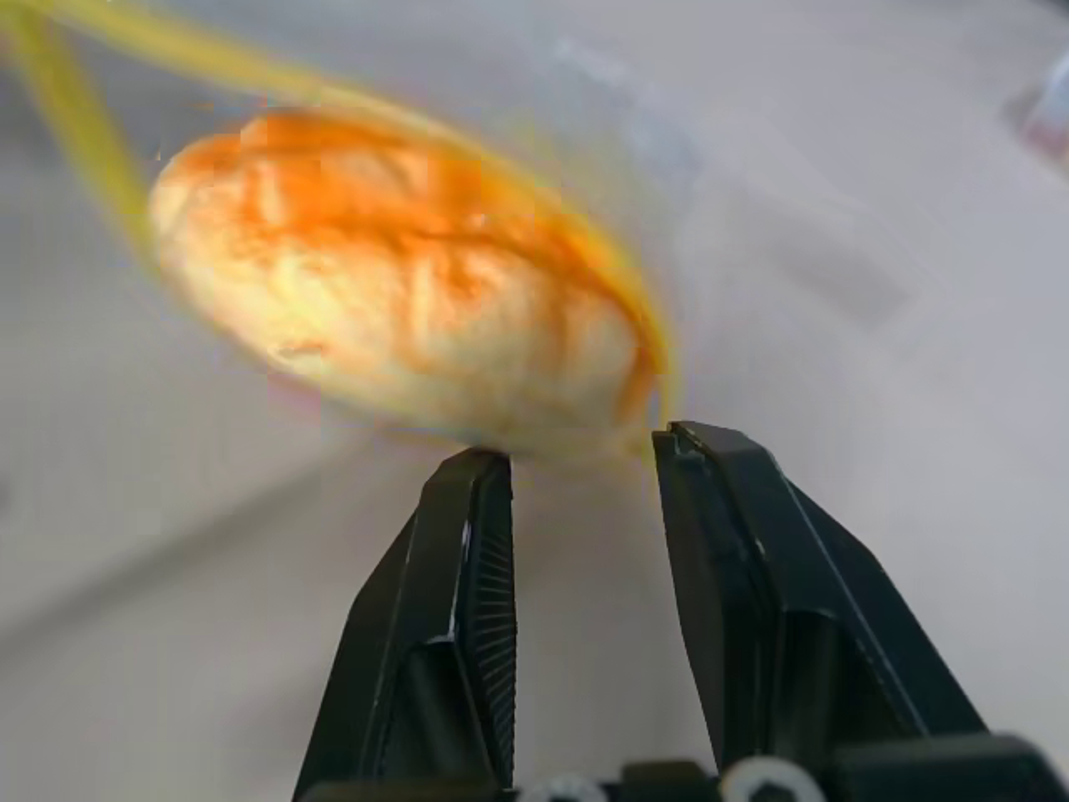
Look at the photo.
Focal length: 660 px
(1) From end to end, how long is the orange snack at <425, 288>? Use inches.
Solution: 2.7
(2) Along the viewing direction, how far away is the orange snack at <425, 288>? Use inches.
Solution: 3.0
